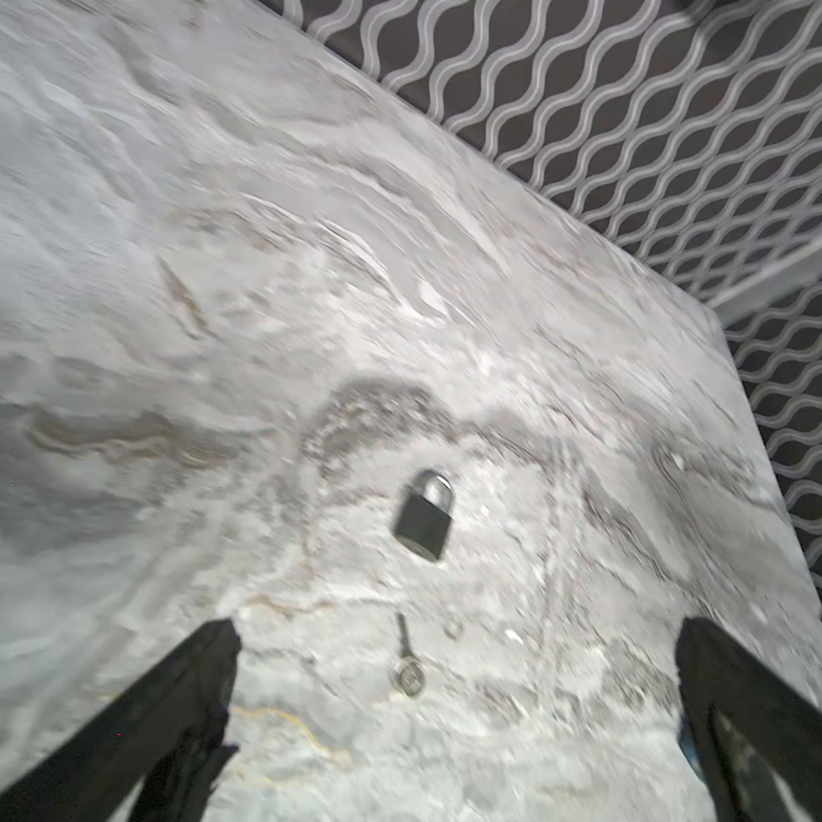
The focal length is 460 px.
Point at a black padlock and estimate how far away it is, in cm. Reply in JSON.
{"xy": [423, 513], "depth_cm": 29.2}
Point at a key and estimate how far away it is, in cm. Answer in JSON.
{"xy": [408, 661], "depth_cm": 25.9}
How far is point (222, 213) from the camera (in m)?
0.295
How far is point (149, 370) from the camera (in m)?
0.235
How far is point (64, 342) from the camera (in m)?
0.217
